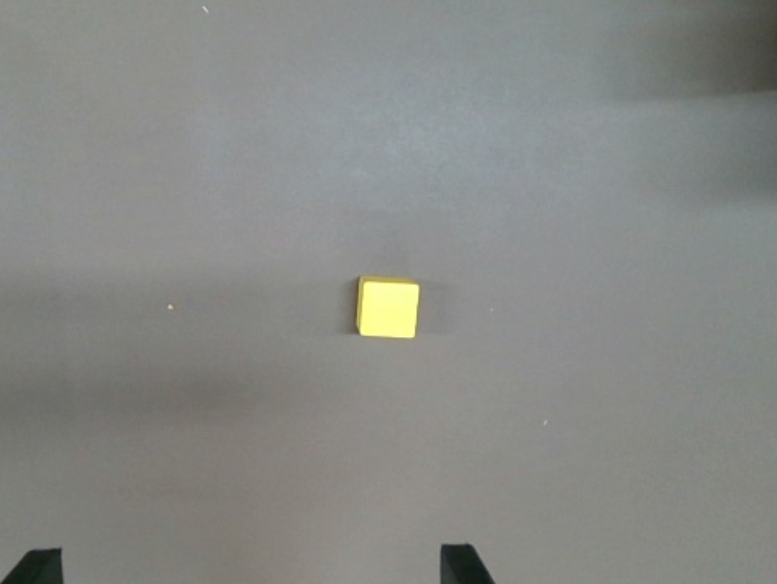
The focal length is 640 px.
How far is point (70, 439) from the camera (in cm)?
65.5
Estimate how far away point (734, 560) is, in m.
0.659
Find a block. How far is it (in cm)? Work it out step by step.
Position in the image: (389, 306)
Opposite edges: (355, 305), (419, 310)
Apparent span = √((419 − 355)² + (310 − 305)²) = 64 px
Actual span ≈ 5.7 cm
Distance = focal length × actual span / apparent span = 640 × 5.7 / 64 = 57.0 cm
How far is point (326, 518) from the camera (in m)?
0.664
